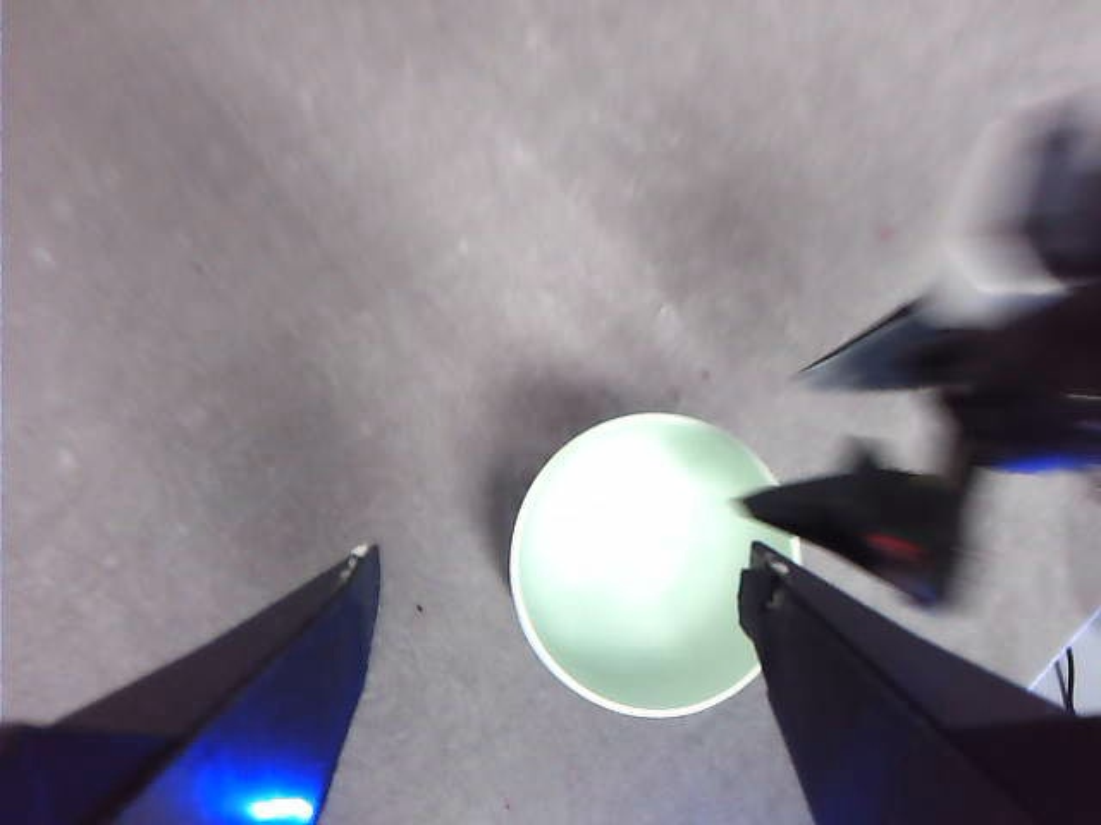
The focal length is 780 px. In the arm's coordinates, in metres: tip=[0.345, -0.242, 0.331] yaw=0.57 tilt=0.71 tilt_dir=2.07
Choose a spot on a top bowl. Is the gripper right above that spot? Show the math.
Top bowl: at (637, 569)
Going straight down, the gripper lands at: (534, 657)
Error right in the image ~ 0.057 m
Error up in the image ~ 0.047 m
Image right, in the arm's axes = (cos(yaw), sin(yaw)) = (cos(0.57), sin(0.57)) = (0.842, 0.540)
Image up, in the arm's axes = (-sin(yaw), cos(yaw)) = (-0.540, 0.842)
Move = error right * image right + error up * image up = 0.057 * (0.842, 0.540) + 0.047 * (-0.540, 0.842) = (0.023, 0.070) m
Target = tip + move = (0.345, -0.242) + (0.023, 0.070) = (0.368, -0.172) m
Length of the move = sqrt(0.023**2 + 0.070**2) = 0.074 m
Lined up (within 0.02 m)? 0.074 >= 0.02, so no
